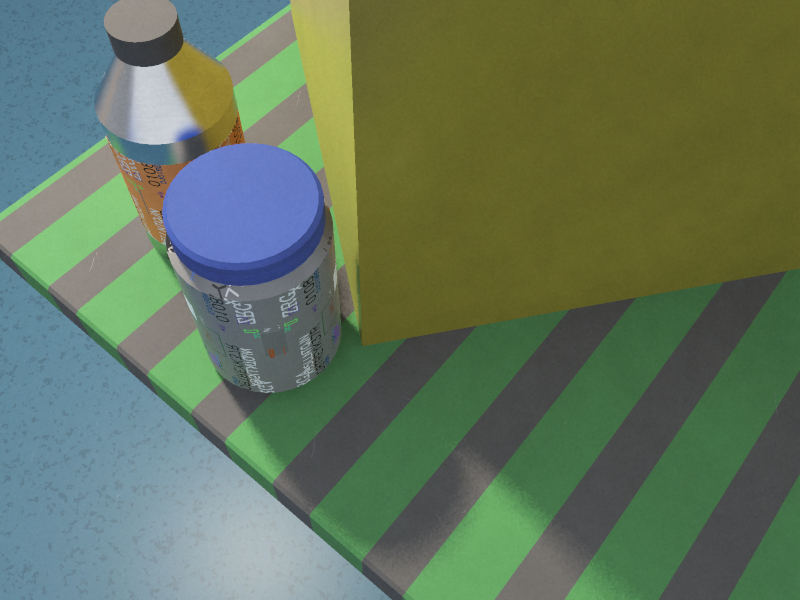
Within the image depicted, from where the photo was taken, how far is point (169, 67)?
0.340 metres

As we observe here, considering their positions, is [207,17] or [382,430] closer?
[382,430]

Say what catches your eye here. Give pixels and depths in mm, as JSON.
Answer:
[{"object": "bottle", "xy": [160, 104], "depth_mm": 344}]

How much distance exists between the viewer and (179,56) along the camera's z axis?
343 mm

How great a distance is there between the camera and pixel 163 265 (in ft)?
1.421

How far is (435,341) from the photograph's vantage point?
1.353 ft

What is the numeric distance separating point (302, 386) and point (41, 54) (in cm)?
144.7

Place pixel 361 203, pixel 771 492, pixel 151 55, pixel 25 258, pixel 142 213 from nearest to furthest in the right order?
pixel 361 203
pixel 151 55
pixel 771 492
pixel 142 213
pixel 25 258

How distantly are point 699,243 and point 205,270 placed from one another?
240mm

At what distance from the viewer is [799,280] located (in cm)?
43.7

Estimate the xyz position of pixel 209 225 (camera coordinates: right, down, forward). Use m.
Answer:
(-0.074, -0.029, 0.309)

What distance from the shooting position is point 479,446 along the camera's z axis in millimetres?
383

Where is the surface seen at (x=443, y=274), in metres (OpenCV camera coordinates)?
(0.020, -0.012, 0.367)

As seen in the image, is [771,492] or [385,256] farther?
[771,492]

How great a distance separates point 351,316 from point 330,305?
60 mm

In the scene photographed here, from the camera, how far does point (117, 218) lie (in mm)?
449

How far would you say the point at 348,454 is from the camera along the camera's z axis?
0.380 m

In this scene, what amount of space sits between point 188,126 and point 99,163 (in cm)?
14.5
